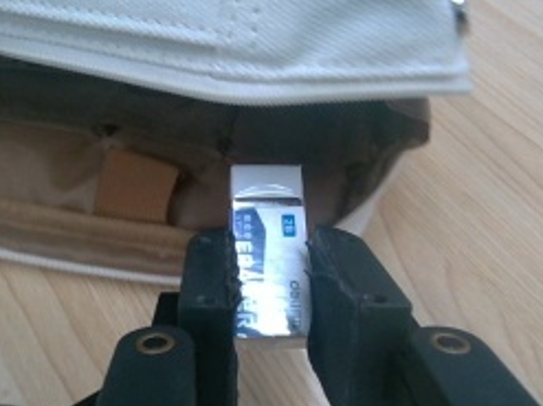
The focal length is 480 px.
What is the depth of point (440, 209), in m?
0.155
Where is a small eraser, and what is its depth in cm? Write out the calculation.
Position in the image: (269, 249)
Endpoints: (235, 253), (306, 251)
Size in the image = sqrt((306 - 235)**2 + (253 - 251)**2) = 71 px
True size ~ 1.3 cm
Distance from the camera = focal length * true size / size in the image = 480 * 1.3 / 71 = 8.8 cm
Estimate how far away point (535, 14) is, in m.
0.195
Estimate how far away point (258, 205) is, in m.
0.095
